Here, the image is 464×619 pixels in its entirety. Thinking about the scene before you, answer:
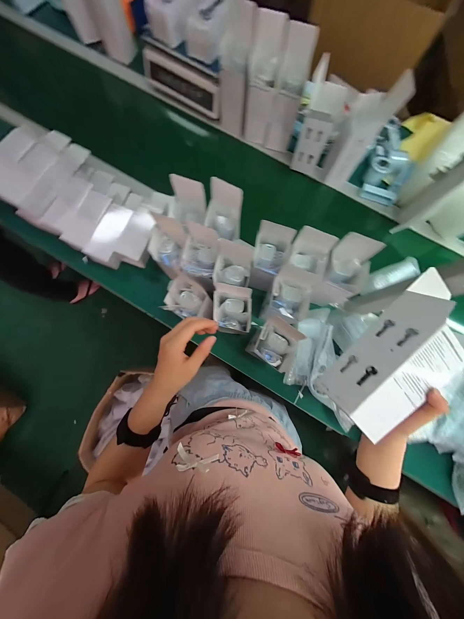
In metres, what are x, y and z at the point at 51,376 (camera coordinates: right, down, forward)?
(-1.419, 0.527, 1.663)

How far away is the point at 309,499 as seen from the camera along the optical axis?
209mm

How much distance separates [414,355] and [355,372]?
2.69 inches

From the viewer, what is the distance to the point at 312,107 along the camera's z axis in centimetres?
52.2

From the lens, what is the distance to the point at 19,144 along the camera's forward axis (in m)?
0.54

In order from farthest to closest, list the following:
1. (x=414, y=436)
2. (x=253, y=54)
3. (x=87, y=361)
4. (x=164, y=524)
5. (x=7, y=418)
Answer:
(x=87, y=361) → (x=7, y=418) → (x=253, y=54) → (x=414, y=436) → (x=164, y=524)

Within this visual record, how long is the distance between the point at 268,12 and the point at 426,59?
1188 millimetres

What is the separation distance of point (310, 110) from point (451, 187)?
39.4 centimetres

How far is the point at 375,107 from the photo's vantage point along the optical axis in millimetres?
506

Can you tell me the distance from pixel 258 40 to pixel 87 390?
2.33 m

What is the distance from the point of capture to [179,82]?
0.67m

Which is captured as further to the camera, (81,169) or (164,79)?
(164,79)

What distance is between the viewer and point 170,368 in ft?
0.92

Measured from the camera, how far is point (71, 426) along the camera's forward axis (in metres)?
1.82

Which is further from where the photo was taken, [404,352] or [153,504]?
[404,352]

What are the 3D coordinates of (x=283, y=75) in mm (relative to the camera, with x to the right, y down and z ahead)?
(131, -593, 535)

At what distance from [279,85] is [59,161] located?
0.62 meters

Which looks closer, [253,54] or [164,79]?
[253,54]

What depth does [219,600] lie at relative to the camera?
0.13 m

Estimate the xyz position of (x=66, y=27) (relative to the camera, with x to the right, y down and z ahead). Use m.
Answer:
(-0.632, -1.077, 0.808)

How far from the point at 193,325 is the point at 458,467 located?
2.478 ft

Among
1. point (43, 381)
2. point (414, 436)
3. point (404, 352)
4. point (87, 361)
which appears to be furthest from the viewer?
point (87, 361)

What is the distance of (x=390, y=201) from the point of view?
0.65 metres
